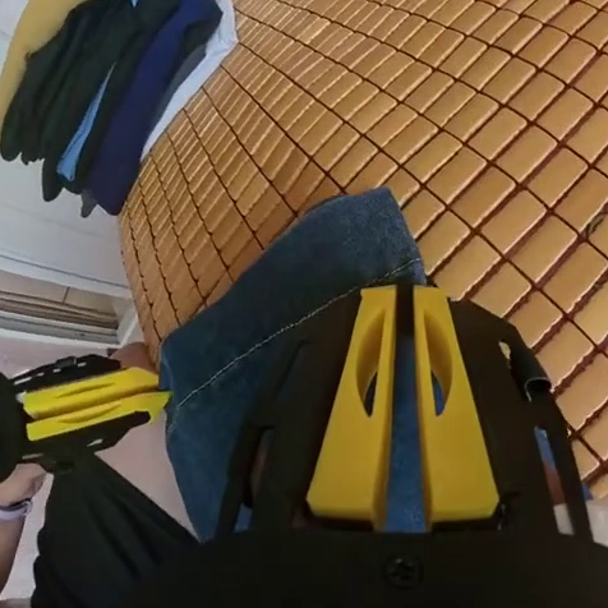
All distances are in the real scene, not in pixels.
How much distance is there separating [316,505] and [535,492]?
0.041 m

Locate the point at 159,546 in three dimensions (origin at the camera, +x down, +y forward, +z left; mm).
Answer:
(229, 302, 156)

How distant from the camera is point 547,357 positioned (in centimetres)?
14.6

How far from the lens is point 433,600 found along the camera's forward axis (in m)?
0.039

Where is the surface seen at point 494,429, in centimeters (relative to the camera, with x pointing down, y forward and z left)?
(2.7, 6.5, -3.8)

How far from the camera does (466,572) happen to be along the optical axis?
0.041 meters

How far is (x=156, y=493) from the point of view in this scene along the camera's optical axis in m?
0.323

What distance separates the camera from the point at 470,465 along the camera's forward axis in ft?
0.198

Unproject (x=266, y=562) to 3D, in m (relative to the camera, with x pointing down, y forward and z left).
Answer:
(0.041, 0.050, 0.009)

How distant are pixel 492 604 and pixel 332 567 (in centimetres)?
2.4

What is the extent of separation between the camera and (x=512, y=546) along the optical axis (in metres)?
0.042

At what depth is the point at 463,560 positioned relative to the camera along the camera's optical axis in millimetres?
43

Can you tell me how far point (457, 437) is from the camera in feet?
0.215

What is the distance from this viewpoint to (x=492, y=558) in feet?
0.135
